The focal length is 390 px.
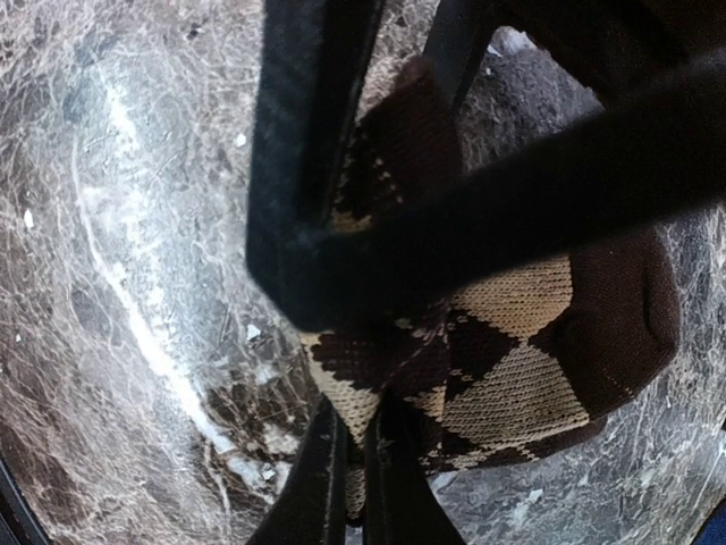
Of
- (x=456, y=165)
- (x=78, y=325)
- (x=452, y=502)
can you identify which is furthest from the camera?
(x=452, y=502)

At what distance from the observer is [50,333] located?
84mm

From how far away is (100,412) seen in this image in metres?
0.09

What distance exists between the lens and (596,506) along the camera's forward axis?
124 mm

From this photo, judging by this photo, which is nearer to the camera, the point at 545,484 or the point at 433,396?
the point at 433,396

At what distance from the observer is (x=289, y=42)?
0.118ft

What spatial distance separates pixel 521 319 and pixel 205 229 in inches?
3.29

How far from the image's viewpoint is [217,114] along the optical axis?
0.09 metres

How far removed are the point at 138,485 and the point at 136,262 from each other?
0.07 m

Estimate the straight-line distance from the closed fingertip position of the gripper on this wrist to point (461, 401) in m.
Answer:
0.03

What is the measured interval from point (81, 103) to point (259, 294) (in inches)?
2.85

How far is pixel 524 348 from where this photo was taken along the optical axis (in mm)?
96

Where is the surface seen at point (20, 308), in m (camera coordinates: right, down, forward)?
(-0.093, 0.010, 0.082)

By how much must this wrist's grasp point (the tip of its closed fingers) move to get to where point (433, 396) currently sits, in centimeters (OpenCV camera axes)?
(1.7, -0.3, 0.1)

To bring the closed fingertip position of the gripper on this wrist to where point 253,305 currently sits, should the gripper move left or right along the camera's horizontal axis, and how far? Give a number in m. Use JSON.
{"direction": "left", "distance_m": 0.025}

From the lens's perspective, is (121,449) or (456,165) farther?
(121,449)

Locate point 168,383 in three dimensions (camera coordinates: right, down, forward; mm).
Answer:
(-48, 29, 91)

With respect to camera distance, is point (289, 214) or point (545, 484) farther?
point (545, 484)

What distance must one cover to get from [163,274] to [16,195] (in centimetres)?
5.2

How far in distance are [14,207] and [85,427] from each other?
0.07 meters

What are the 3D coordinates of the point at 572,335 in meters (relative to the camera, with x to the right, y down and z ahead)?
(0.063, 0.018, 0.098)

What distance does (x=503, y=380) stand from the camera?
9.4cm

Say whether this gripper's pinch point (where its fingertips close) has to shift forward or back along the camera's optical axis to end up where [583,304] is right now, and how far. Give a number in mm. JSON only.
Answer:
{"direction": "forward", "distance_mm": 18}

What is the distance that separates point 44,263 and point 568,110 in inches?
6.38

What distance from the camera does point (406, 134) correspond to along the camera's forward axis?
6.1 cm

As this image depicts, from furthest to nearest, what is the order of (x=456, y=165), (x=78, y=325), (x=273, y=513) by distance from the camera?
(x=78, y=325)
(x=456, y=165)
(x=273, y=513)

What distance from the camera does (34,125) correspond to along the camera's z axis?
78 mm
